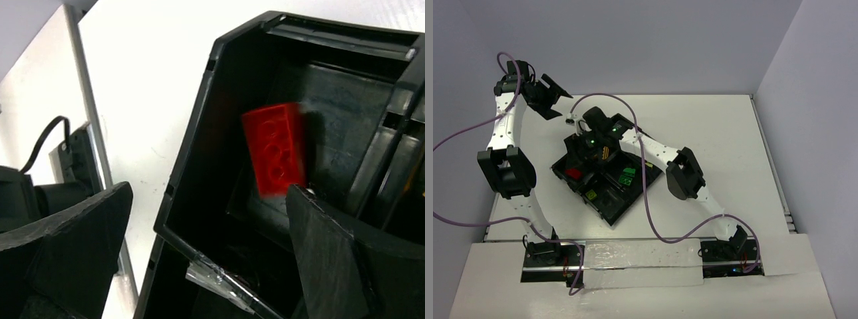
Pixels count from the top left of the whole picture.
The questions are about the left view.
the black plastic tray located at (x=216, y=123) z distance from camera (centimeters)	21.3
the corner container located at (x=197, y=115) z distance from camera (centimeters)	19.9
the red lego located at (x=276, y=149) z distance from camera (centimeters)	21.3
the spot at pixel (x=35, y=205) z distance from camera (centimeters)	33.8
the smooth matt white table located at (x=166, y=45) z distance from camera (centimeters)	33.1
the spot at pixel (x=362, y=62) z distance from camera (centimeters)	18.7
